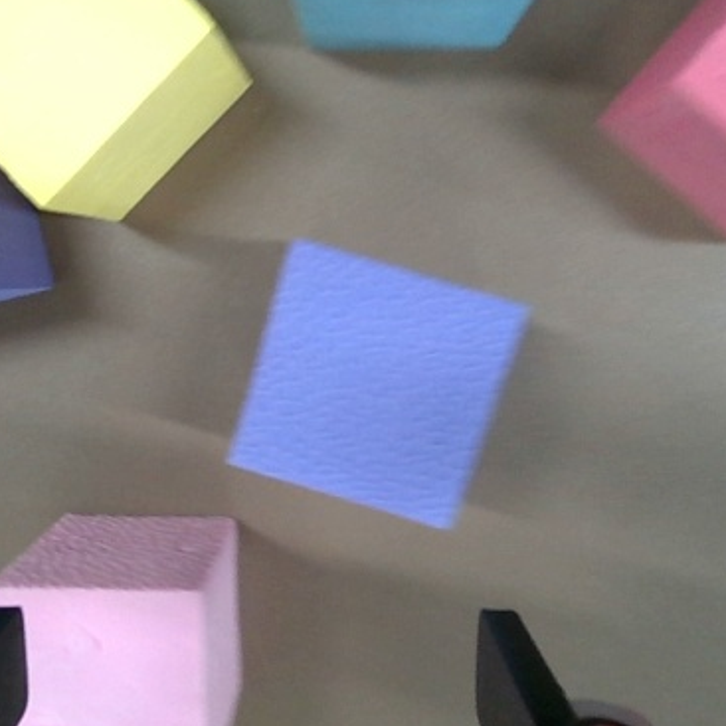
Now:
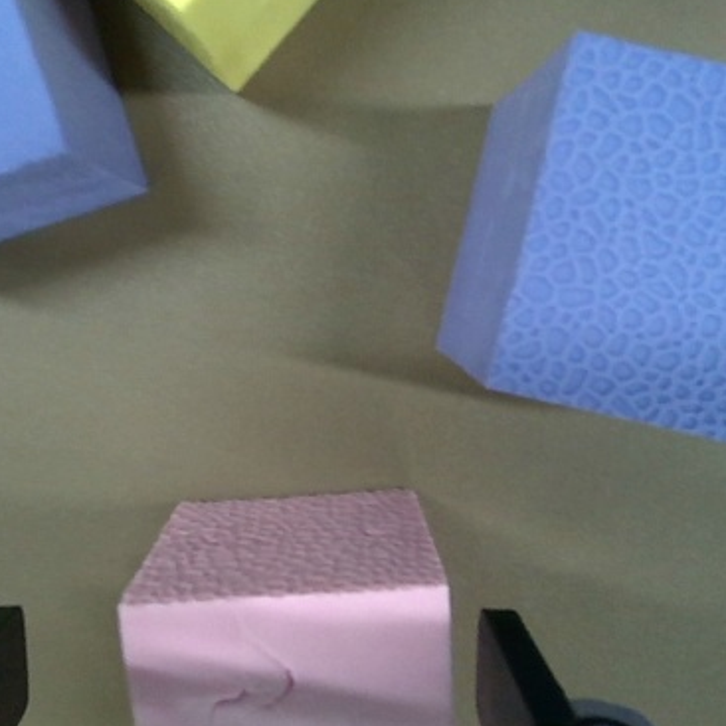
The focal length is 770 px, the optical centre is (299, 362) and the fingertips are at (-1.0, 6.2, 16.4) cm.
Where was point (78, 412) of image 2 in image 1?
out of view
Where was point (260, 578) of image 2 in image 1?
[87, 576]
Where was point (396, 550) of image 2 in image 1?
[188, 564]
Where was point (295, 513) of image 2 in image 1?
[141, 529]
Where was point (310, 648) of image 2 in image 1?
[111, 626]
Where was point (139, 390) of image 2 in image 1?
[41, 430]
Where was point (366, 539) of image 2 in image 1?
[175, 553]
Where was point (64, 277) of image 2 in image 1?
out of view
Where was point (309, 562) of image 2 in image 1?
[125, 567]
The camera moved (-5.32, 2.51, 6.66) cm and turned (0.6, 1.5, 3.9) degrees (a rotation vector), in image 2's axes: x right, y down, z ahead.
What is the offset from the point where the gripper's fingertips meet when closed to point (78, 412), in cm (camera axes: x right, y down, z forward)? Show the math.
Same point in image 1: out of view, so can't triangulate
Depth by eye ≈ 19.5 cm
Right of the camera = (x - centre x) * depth / focal length = (78 - 299) * 19.5 / 770 = -5.6 cm
Down from the camera = (y - centre y) * depth / focal length = (412 - 362) * 19.5 / 770 = 1.3 cm
Offset = (right, down, depth) - fingertips = (-5.6, 1.3, 19.5) - (-1.0, 6.2, 16.4) = (-4.6, -4.9, 3.1) cm
Between the fingers? no
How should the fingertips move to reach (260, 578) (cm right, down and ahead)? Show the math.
Same point in image 1: (87, 576)
Lens distortion: small
Without the rotation = (87, 576) rotated by (-0.6, -1.5, -3.9) degrees = (80, 601)
Parallax in x = 80 - 260 = -180 px
Pixels from centre = 80 - 299 = -219 px
Depth = (focal length * move right - pixels from centre * move ahead) / parallax = (770 * (-5.32) - (-219) * 6.66) / (-180) = (-4096.4 - (-1458.54)) / (-180) = -2637.86 / (-180) = 14.7 cm
Right of the camera = (x - centre x) * depth / focal length = (260 - 299) * 14.7 / 770 = -0.7 cm
Down from the camera = (y - centre y) * depth / focal length = (578 - 362) * 14.7 / 770 = 4.1 cm
Offset = (right, down, depth) - fingertips = (-0.7, 4.1, 14.7) - (-1.0, 6.2, 16.4) = (0.3, -2.1, -1.7) cm
Between the fingers? no
